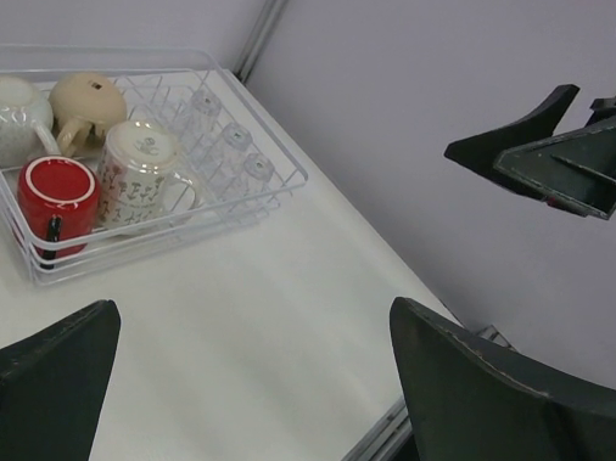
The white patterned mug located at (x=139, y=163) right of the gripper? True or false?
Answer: False.
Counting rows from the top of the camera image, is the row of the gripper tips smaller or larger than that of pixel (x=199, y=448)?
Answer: Smaller.
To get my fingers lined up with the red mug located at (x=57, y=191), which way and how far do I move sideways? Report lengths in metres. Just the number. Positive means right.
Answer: -0.206
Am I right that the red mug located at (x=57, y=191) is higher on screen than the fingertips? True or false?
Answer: True.
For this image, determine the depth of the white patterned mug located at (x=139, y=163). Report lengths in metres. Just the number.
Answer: 0.528
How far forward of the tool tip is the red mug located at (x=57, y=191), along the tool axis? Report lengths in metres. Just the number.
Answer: 0.284
